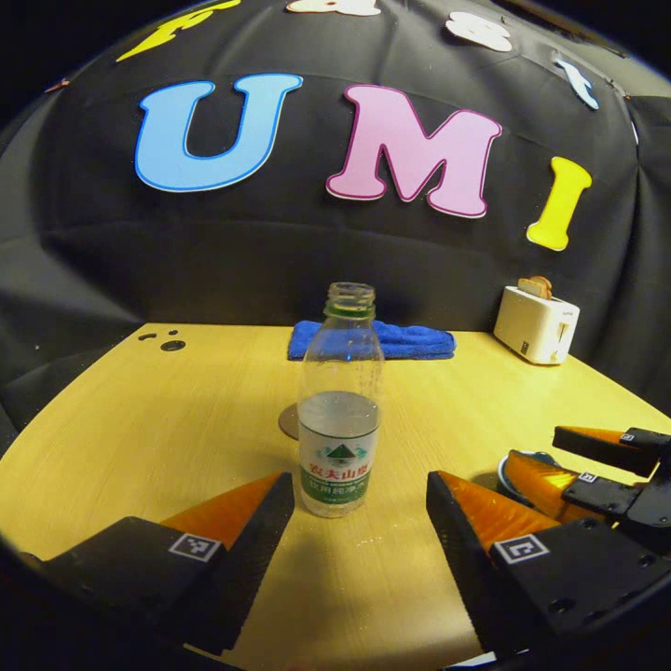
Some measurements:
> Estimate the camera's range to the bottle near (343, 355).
Roughly 18.0 centimetres from the viewpoint.
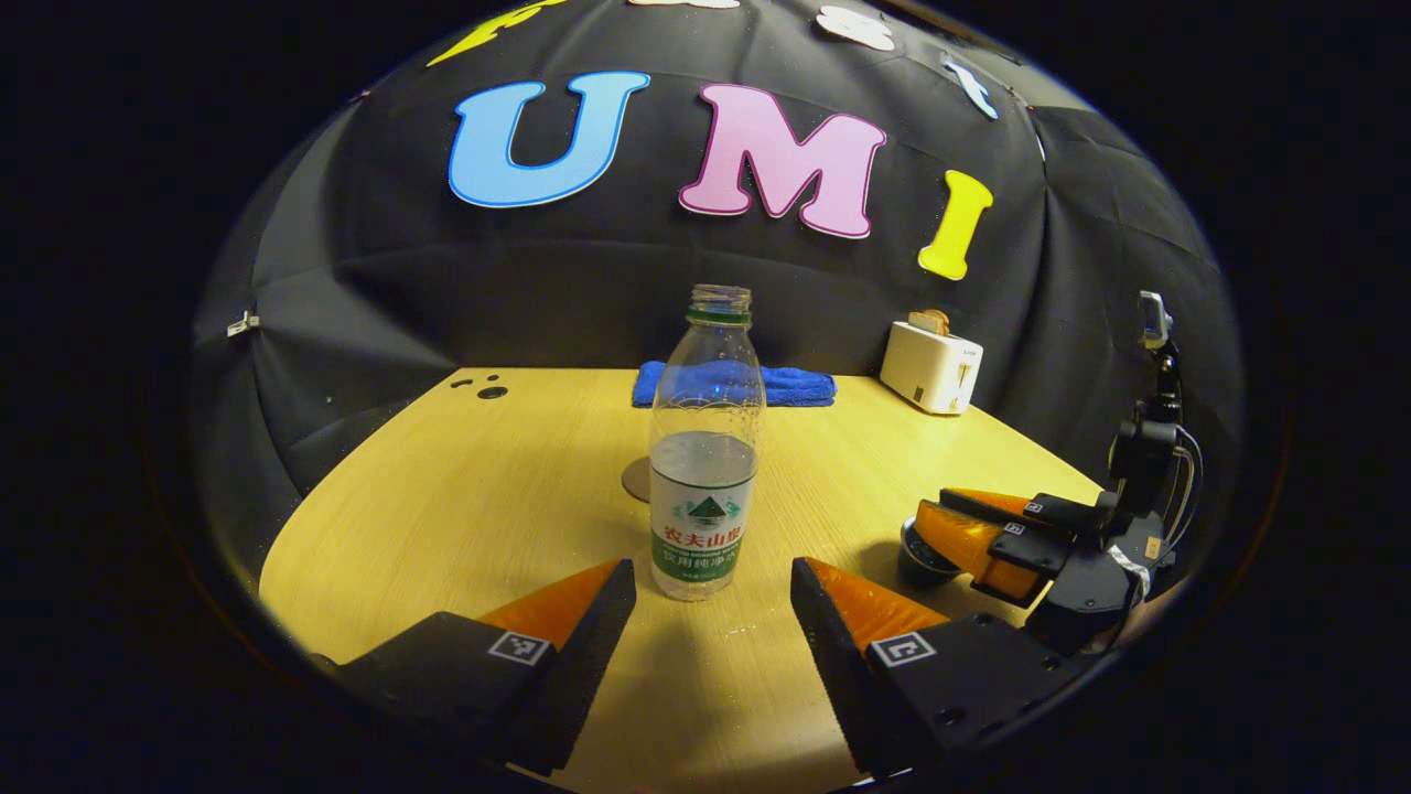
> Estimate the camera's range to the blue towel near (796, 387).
Roughly 57.0 centimetres from the viewpoint.
